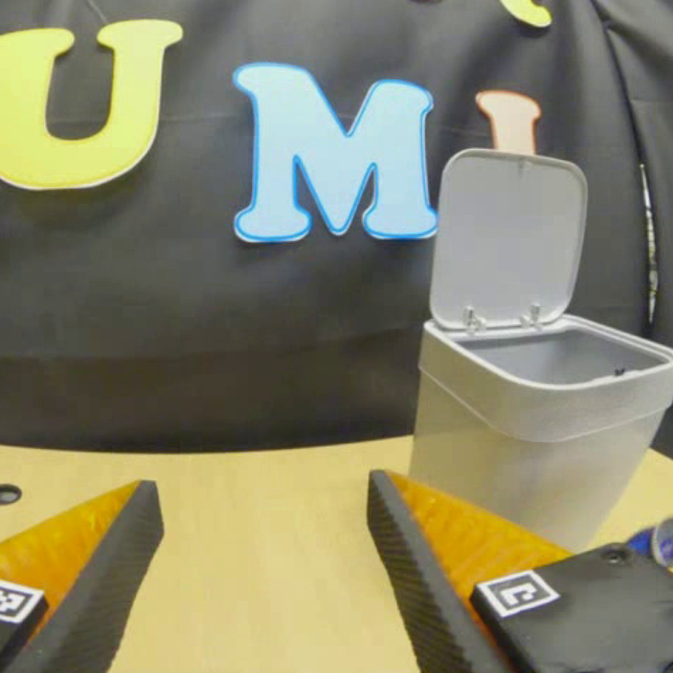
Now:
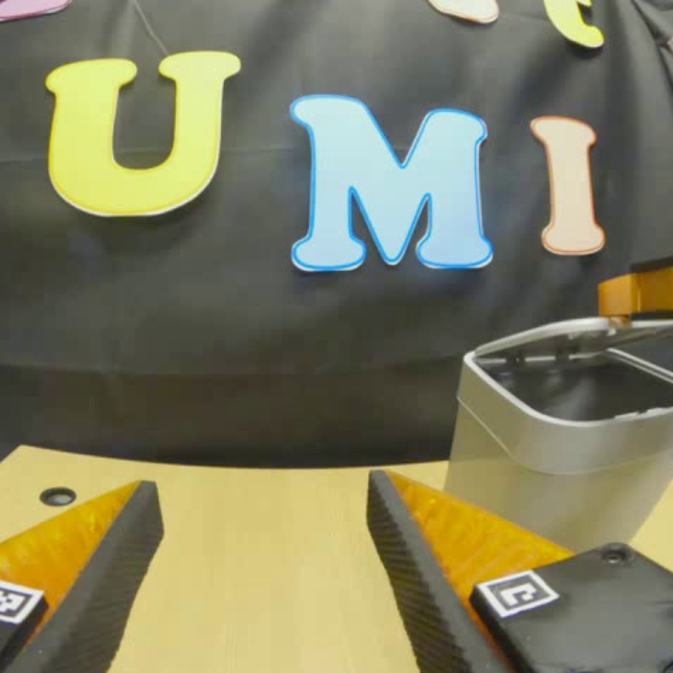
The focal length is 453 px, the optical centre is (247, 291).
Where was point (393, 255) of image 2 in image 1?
[339, 225]
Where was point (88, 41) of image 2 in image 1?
[26, 12]
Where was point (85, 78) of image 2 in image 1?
[19, 48]
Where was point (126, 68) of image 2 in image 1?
[63, 37]
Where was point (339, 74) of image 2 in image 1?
[284, 43]
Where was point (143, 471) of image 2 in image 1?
[96, 462]
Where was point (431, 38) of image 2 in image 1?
[379, 12]
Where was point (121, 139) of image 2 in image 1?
[54, 109]
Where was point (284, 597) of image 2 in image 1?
[258, 586]
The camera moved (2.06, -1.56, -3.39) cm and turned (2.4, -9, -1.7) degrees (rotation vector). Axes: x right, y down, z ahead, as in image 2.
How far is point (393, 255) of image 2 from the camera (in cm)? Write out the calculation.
In image 1: (339, 225)
Lens distortion: too large to triangulate
Depth ≈ 73.3 cm
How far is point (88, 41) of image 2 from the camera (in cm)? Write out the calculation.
In image 1: (26, 12)
Lens distortion: too large to triangulate
Depth ≈ 72.4 cm
